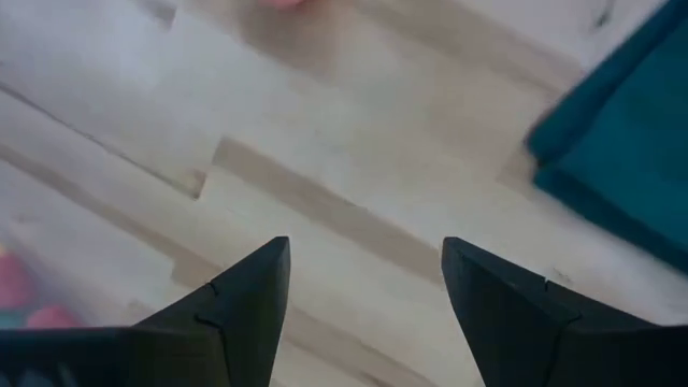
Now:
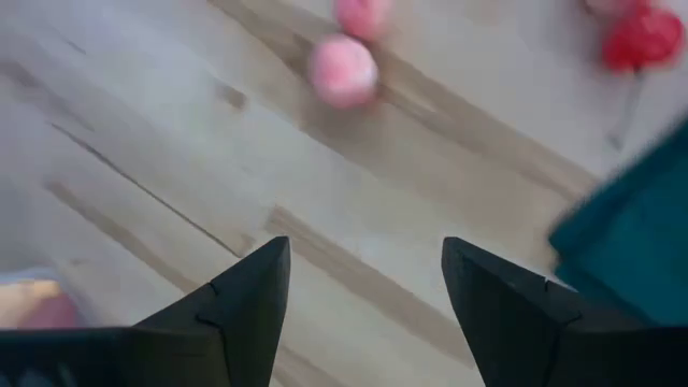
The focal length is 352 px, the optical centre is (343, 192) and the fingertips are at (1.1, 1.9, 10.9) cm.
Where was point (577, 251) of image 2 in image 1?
[558, 153]
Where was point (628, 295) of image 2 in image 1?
[613, 195]
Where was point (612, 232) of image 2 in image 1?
[595, 126]
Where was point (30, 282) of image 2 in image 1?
out of view
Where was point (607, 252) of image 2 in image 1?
[591, 149]
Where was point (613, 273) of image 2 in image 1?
[596, 173]
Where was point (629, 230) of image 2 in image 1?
[615, 122]
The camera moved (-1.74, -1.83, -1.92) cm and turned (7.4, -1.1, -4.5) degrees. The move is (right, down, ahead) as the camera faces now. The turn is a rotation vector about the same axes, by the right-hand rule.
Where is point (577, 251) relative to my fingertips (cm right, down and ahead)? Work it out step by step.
In image 1: (558, 153)
Lens distortion: small
With the camera's turn undone = (558, 153) rotated by (-7.4, 1.1, 4.5) degrees = (567, 216)
Parallax in y = 216 - 251 = -35 px
Pixels from centre = 216 - 192 = 24 px
Depth = (focal length * move down - pixels from centre * move ahead) / parallax = (352 * (-1.83) - 24 * (-1.92)) / (-35) = (-644.16 - (-46.08)) / (-35) = -598.08 / (-35) = 17.1 cm
Right of the camera = (x - centre x) * depth / focal length = (577 - 343) * 17.1 / 352 = 11.4 cm
Down from the camera = (y - centre y) * depth / focal length = (251 - 192) * 17.1 / 352 = 2.9 cm
Offset = (right, down, depth) - fingertips = (11.4, 2.9, 17.1) - (1.1, 1.9, 10.9) = (10.3, 1.0, 6.2) cm
Between the fingers? no
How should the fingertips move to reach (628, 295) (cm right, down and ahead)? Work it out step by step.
In image 1: (613, 195)
Lens distortion: small
With the camera's turn undone = (613, 195) rotated by (-7.4, 1.1, 4.5) degrees = (625, 263)
Parallax in y = 263 - 295 = -32 px
Pixels from centre = 263 - 192 = 71 px
Depth = (focal length * move down - pixels from centre * move ahead) / parallax = (352 * (-1.83) - 71 * (-1.92)) / (-32) = (-644.16 - (-136.32)) / (-32) = -507.84 / (-32) = 15.9 cm
Right of the camera ≈ 13.1 cm
Down from the camera ≈ 4.7 cm
Offset = (right, down, depth) - fingertips = (13.1, 4.7, 15.9) - (1.1, 1.9, 10.9) = (12.0, 2.8, 5.0) cm
Between the fingers? no
